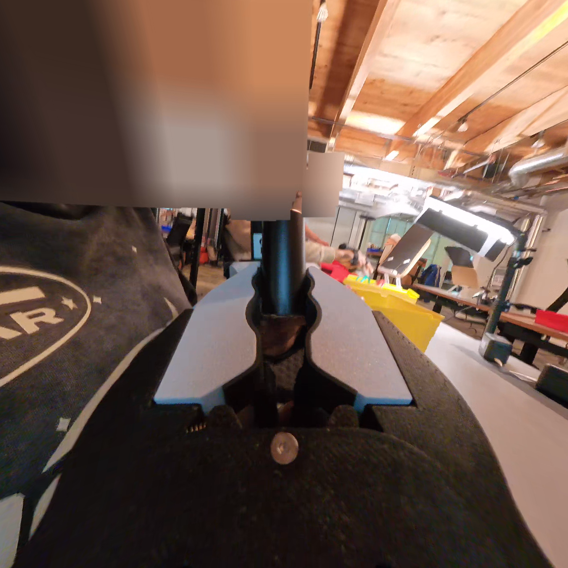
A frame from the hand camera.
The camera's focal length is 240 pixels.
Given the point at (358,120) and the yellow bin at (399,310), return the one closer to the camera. yellow bin at (399,310)
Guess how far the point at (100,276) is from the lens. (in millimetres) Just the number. 199
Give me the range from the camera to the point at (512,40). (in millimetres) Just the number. 2199
